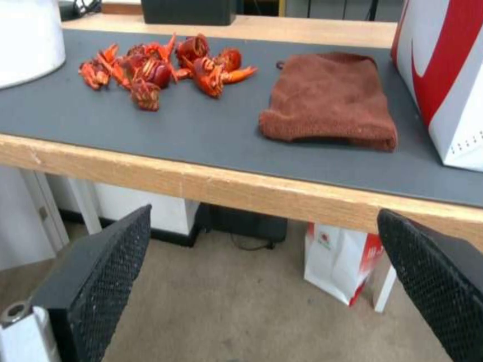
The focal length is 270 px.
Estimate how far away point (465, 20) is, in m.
0.223
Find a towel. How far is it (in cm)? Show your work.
Location: (329, 100)
Edges: (271, 93), (387, 103)
Size in pixels = √((387 − 271)² + (103 − 93)²) = 116 px
Physical size ≈ 12.9 cm
Distance = focal length × physical size / size in pixels = 270 × 12.9 / 116 = 30.0 cm
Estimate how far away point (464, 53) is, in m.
0.222
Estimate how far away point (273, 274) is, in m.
1.226
